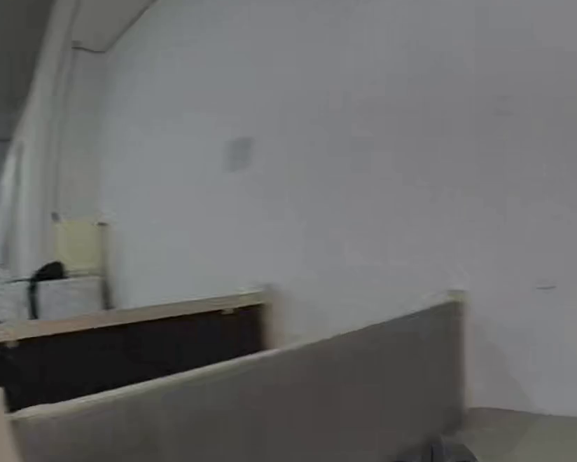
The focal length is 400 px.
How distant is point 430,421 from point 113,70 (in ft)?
14.431

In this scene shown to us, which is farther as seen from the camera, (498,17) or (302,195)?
(302,195)

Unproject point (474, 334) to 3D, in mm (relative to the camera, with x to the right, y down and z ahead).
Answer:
(566, 323, 1106)

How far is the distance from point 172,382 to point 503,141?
3.553 ft

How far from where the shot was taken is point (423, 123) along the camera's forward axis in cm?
127.1

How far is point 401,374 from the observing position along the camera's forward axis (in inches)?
32.19

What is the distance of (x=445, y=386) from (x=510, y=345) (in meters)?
0.258

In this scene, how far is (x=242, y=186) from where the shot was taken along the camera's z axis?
198.2 centimetres

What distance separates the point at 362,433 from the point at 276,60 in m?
1.692

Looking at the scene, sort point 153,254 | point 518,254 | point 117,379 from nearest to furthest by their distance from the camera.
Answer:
point 518,254 → point 117,379 → point 153,254

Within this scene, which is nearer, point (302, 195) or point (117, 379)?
point (117, 379)

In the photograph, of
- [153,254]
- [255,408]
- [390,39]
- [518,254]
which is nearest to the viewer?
[255,408]

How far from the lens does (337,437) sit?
2.129 ft

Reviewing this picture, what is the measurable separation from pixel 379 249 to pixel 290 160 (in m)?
0.601

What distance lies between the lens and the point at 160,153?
2735 millimetres

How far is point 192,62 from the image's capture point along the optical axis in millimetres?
2507

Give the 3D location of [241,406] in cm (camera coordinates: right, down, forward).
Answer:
(-7.8, 24.1, 53.6)

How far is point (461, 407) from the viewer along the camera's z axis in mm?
1014

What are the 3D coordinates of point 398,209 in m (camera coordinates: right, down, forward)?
(0.371, -0.075, 1.331)

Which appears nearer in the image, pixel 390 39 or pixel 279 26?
pixel 390 39

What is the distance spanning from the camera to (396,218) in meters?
1.335

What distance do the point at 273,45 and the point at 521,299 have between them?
163.6cm

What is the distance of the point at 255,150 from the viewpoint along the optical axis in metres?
1.920
